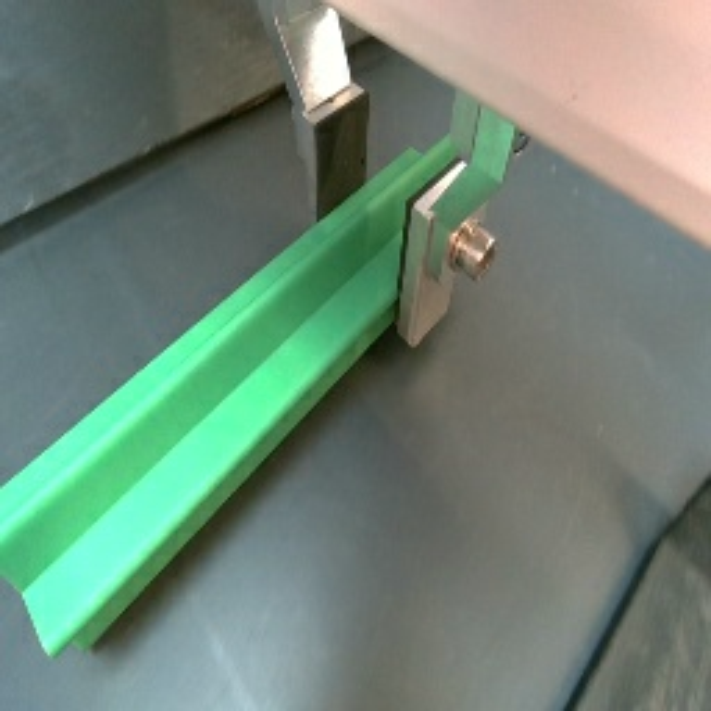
<question>Can you tell how far pixel [126, 193] is from the camera?</question>
<answer>0.18 meters</answer>
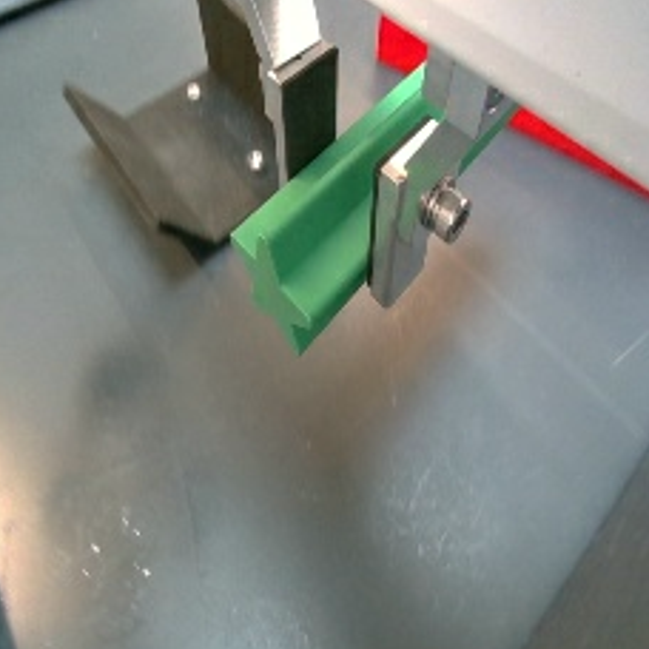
<question>Can you tell how far pixel [103, 382] is from the camera?</question>
<answer>0.22 meters</answer>
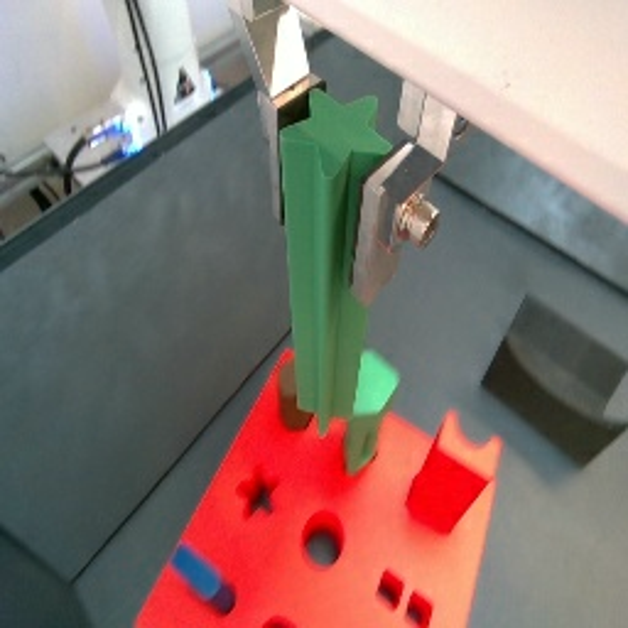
<question>Can you tell how far pixel [114, 172] is from the camera?</question>
<answer>0.43 meters</answer>
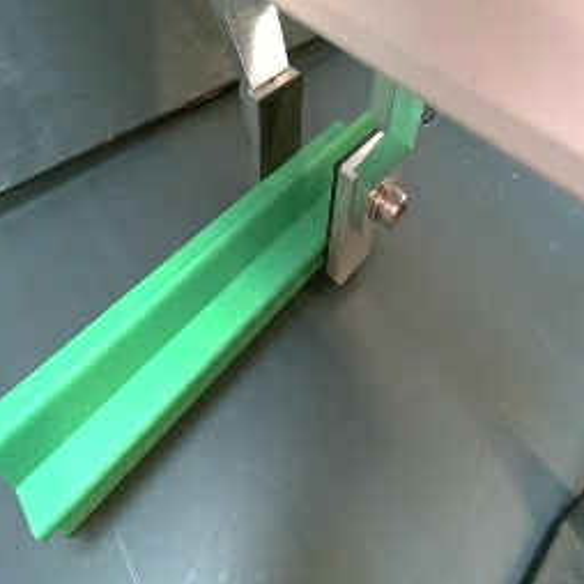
<question>Can you tell how far pixel [398, 235] is from the camera?</question>
<answer>0.16 meters</answer>
